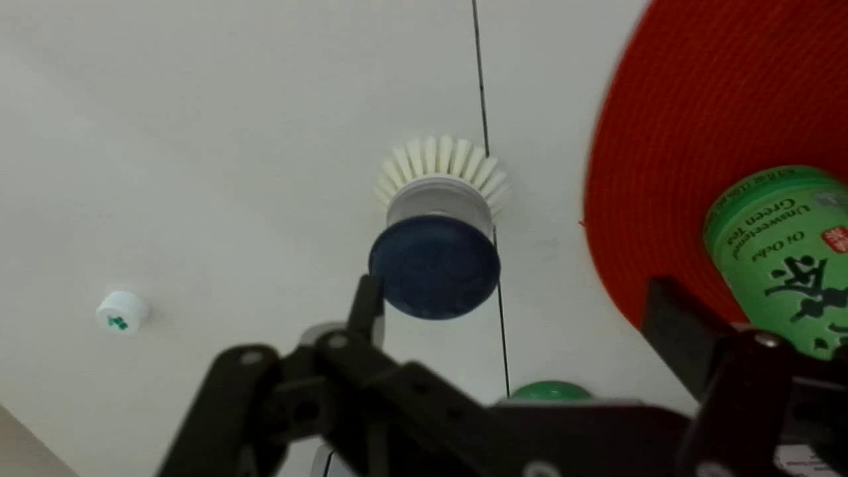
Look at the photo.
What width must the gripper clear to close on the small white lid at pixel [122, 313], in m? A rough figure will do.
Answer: 0.03 metres
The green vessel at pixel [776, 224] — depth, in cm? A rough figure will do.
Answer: 21 centimetres
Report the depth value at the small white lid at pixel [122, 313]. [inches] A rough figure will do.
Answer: 13 inches
